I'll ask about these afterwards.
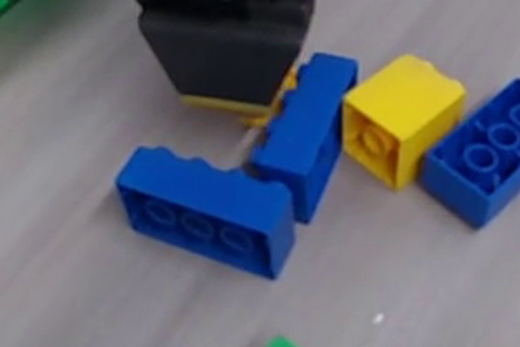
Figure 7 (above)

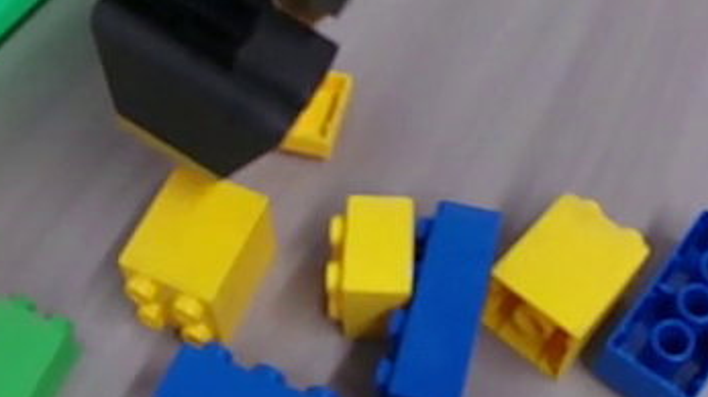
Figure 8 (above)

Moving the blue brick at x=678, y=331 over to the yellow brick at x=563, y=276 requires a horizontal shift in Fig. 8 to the left.
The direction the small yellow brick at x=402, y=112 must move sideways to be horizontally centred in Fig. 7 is left.
